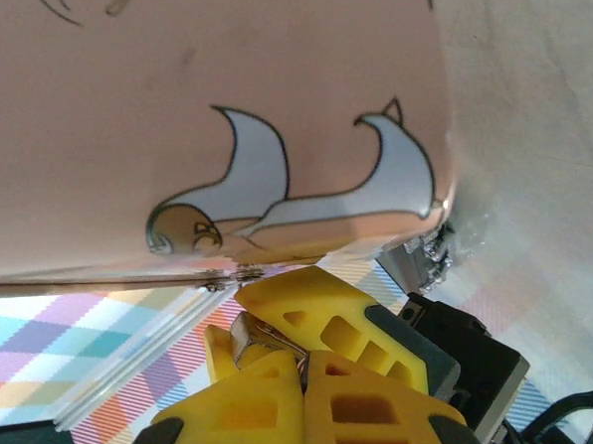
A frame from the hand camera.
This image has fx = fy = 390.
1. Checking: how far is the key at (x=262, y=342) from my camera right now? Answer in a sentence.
I'd estimate 4.1 in.
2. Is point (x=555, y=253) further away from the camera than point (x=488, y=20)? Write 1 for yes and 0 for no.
1
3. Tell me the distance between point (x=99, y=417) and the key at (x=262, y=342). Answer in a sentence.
They're about 40.2 in apart.
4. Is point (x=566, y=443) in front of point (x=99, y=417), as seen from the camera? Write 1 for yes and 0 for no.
1
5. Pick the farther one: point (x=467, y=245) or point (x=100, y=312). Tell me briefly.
Farther: point (x=100, y=312)
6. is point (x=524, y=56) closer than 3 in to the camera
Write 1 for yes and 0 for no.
0
